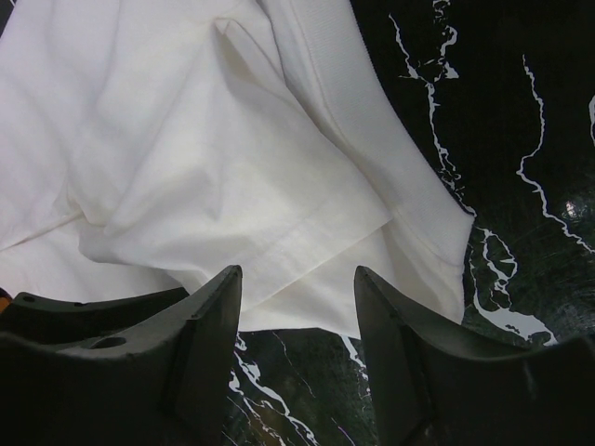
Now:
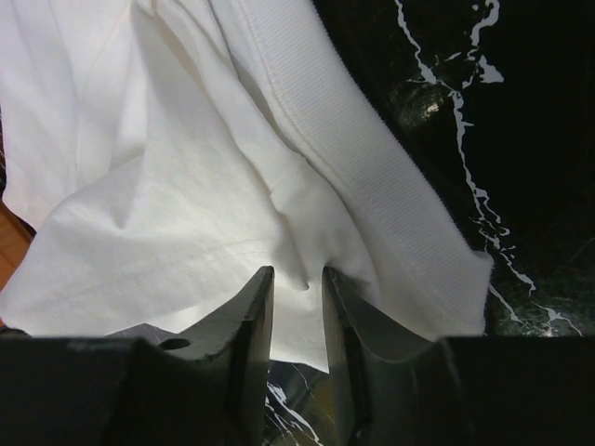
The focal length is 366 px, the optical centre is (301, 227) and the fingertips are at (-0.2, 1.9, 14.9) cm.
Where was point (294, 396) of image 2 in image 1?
[269, 370]
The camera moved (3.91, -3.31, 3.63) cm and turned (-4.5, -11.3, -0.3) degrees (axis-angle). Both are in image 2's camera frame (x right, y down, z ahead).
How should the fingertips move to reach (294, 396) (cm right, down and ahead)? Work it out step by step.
Same point in image 1: (269, 370)
Lens distortion: small
With the camera's turn undone = (269, 370) rotated by (4.5, 11.3, 0.3) degrees = (341, 338)
Disparity in y = 338 - 396 = -58 px
Pixels from centre = 338 - 227 = 111 px
Depth = (focal length * move down - pixels from centre * move ahead) / disparity = (366 * (-3.31) - 111 * 3.63) / (-58) = (-1211.46 - 402.93) / (-58) = -1614.39 / (-58) = 27.8 cm
Right of the camera ≈ -0.5 cm
Down from the camera ≈ 13.0 cm
Offset = (right, down, depth) - fingertips = (-0.5, 13.0, 27.8) - (-0.2, 1.9, 14.9) = (-0.3, 11.1, 12.9) cm
Between the fingers? no
